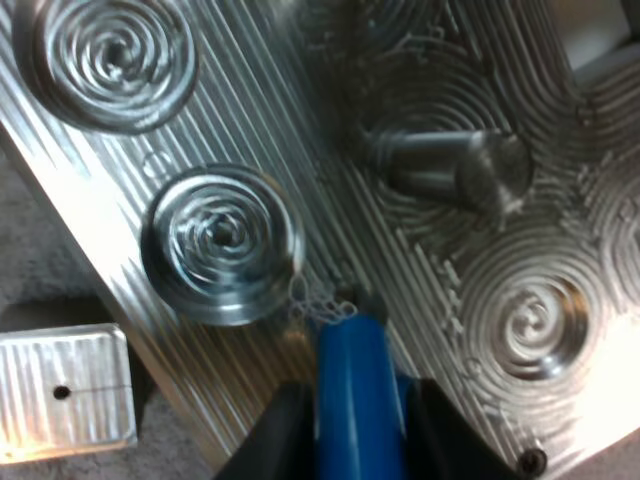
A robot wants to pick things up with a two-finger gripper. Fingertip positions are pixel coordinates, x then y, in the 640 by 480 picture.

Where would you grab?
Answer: [[425, 243], [448, 84]]

